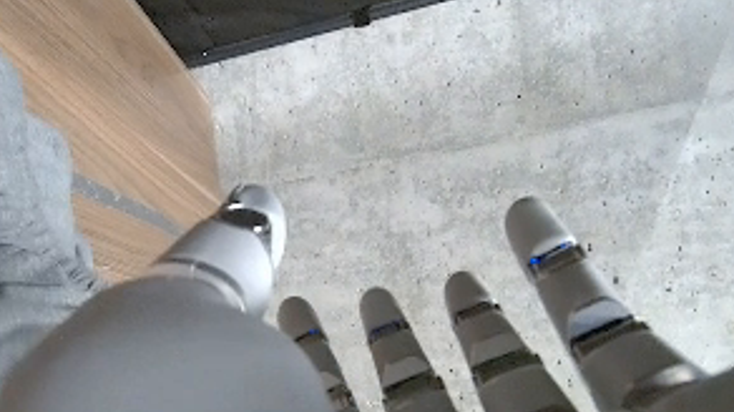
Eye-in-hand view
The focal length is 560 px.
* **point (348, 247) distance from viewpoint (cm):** 91.2
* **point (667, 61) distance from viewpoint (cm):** 98.0
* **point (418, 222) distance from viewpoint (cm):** 92.3
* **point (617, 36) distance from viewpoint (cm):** 98.7
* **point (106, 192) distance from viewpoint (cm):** 51.9
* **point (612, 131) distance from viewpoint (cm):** 95.7
